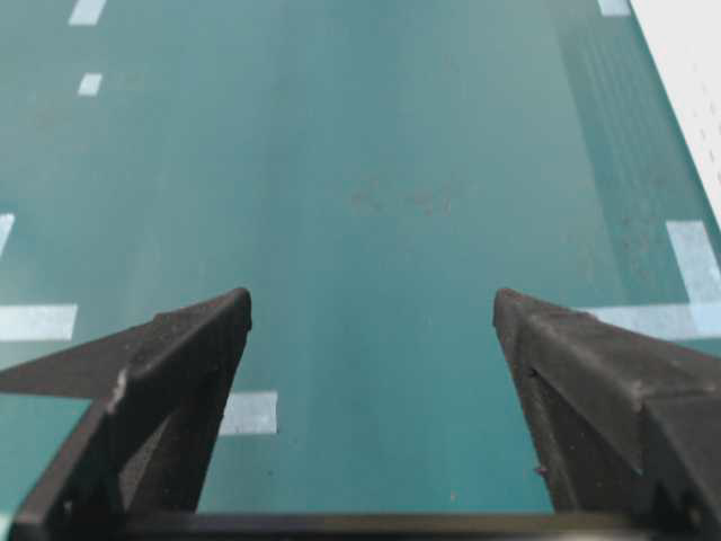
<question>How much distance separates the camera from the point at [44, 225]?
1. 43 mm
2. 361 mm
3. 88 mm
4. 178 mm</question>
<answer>2</answer>
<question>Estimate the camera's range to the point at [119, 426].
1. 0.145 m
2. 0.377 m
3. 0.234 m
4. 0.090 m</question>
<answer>4</answer>
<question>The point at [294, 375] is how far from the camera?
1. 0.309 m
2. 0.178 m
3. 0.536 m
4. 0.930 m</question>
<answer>1</answer>
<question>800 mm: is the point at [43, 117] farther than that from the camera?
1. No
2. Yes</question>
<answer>1</answer>
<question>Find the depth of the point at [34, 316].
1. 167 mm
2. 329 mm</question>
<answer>2</answer>
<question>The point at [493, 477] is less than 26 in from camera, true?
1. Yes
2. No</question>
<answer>1</answer>
